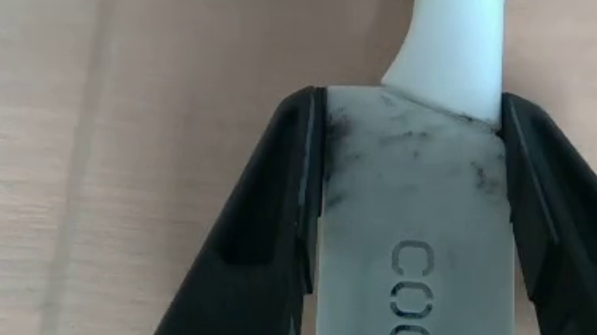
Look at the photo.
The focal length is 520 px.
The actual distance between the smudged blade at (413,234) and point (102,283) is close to 99 mm.
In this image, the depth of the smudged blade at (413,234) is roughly 115 mm.
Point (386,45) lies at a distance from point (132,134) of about 89 mm.
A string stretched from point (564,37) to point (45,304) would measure 186 mm.
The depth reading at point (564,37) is 169 mm.
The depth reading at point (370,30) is 177 mm.
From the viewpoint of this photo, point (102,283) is 166 mm away.
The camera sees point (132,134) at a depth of 176 mm.
